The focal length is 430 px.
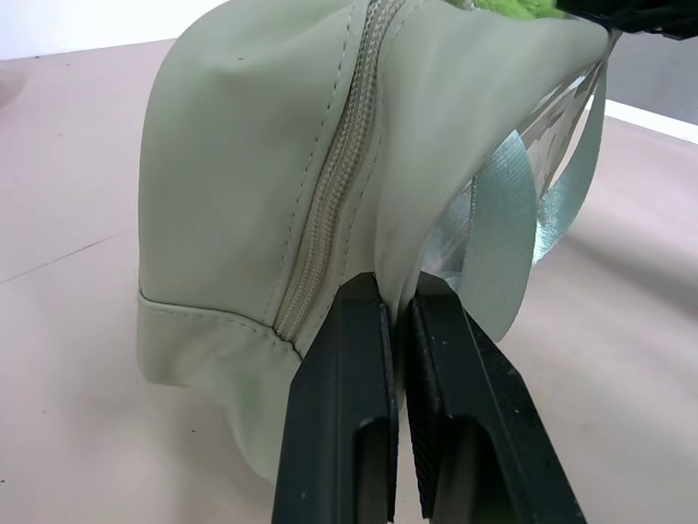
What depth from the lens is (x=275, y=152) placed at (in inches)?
4.13

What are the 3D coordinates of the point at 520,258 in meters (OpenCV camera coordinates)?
(0.047, -0.001, 0.120)

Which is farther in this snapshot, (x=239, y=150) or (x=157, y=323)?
(x=157, y=323)

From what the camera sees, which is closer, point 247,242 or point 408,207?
point 408,207

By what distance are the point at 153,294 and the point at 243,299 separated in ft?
0.10

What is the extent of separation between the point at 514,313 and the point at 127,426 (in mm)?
157

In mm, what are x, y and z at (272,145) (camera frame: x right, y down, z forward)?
(-19, -28, 104)

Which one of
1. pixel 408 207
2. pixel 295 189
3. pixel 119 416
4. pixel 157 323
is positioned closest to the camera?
pixel 408 207

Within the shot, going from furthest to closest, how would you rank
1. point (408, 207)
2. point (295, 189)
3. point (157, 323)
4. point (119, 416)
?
point (119, 416), point (157, 323), point (295, 189), point (408, 207)

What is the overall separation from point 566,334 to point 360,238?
18.7cm

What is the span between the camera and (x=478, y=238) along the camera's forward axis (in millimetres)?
112

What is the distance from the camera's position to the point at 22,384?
0.601ft

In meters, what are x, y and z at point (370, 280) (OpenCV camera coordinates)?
(0.004, 0.004, 0.089)

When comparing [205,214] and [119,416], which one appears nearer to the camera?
[205,214]

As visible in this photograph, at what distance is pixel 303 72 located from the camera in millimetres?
95

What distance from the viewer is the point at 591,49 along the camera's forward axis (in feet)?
0.33

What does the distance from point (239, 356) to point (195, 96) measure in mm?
77

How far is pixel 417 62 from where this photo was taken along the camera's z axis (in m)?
0.09

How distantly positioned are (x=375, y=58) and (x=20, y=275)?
0.24 metres

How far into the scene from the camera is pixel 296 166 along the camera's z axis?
4.12 inches

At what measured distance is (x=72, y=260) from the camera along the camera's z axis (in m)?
0.25

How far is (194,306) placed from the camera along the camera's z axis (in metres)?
0.13

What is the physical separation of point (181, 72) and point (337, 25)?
4.2cm
